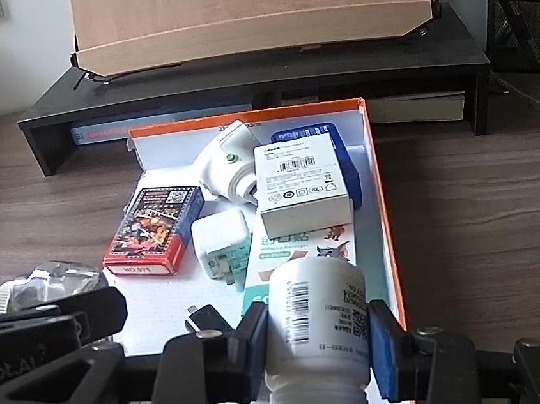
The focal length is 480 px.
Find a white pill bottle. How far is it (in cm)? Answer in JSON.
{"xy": [316, 357], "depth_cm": 11.7}
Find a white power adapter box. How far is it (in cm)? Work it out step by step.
Pixel: (302, 193)
Edge pixels: (257, 194), (342, 177)
Apparent span = sqrt((342 - 257)**2 + (194 - 177)**2) = 87 px
True span ~ 5.7 cm
Depth = focal length * true span / apparent span = 480 * 5.7 / 87 = 31.4 cm
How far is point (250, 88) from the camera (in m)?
0.42
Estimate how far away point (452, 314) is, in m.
0.29
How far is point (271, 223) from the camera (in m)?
0.31
